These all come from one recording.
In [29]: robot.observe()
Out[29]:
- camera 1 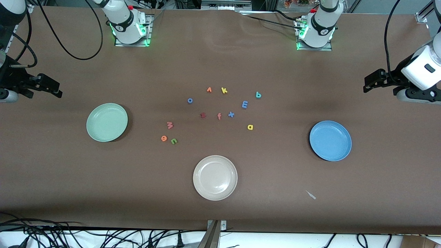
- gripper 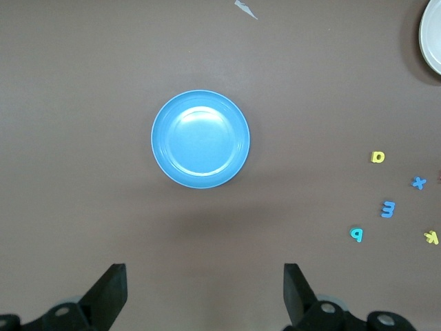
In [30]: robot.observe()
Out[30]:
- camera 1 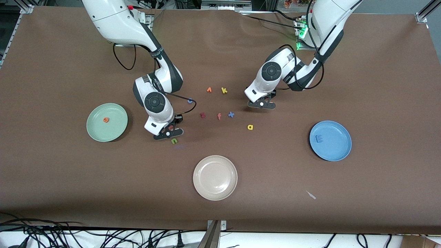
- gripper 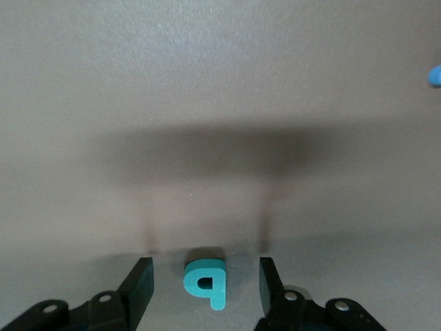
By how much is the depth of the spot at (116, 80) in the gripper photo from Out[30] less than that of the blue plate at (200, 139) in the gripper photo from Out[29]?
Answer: 16.7 inches
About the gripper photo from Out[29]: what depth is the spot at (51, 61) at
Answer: 20.6 inches
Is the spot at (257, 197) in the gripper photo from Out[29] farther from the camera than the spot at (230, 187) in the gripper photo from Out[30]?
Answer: Yes
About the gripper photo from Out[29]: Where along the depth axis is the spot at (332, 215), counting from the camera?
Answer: 23.4 inches
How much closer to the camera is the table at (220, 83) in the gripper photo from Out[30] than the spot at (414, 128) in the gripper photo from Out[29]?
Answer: 17.1 inches
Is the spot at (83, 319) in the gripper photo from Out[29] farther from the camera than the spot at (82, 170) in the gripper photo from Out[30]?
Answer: No
